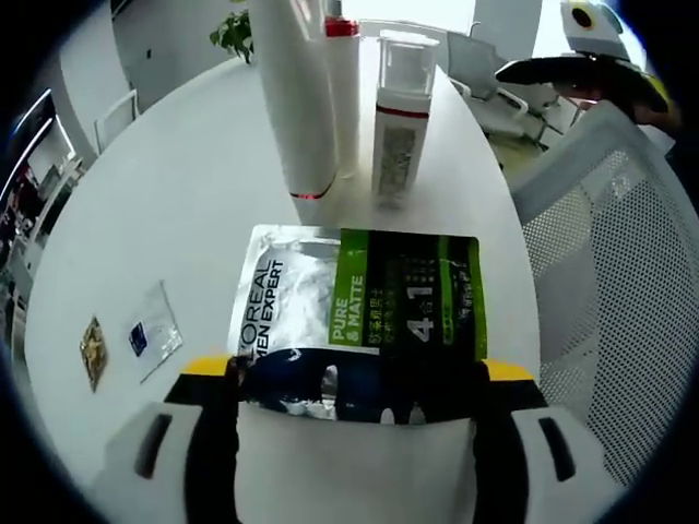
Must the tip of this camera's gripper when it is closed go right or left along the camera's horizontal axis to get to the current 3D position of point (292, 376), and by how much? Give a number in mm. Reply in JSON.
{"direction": "left", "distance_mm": 31}

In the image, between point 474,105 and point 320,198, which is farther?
point 474,105

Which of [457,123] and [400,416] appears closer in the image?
[400,416]

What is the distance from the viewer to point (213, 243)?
15.7 cm

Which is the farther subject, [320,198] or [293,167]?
[320,198]

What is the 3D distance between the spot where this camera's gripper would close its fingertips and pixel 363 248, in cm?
6.4

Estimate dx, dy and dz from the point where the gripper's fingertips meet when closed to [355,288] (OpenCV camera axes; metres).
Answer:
(0.003, -0.034, 0.011)

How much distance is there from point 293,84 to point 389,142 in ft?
0.200

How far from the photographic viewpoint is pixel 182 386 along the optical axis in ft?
0.206

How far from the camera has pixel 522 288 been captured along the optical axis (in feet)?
0.452

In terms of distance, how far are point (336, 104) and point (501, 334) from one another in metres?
0.186

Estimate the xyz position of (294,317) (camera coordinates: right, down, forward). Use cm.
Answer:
(-3.4, 3.2, 12.6)

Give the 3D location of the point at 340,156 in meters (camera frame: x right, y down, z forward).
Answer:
(-0.011, -0.082, 0.168)

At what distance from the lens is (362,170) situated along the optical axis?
19.4 cm

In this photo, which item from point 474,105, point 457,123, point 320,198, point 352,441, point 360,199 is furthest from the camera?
point 474,105

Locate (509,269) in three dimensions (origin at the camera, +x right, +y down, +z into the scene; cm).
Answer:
(11.7, 0.6, 14.6)

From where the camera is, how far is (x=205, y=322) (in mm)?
127

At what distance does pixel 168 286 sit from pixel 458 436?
0.741 ft

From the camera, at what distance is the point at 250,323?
124 millimetres

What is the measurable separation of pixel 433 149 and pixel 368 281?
0.171 meters

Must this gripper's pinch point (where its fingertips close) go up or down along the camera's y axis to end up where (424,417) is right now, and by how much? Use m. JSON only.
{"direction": "down", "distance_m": 0.035}

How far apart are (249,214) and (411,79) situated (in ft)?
0.493

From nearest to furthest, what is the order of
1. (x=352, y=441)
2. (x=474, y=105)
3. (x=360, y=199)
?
1. (x=352, y=441)
2. (x=360, y=199)
3. (x=474, y=105)

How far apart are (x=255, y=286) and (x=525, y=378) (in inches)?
6.11

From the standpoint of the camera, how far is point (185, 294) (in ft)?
0.445

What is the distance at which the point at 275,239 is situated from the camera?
0.504ft

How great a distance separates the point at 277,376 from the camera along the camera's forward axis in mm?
110
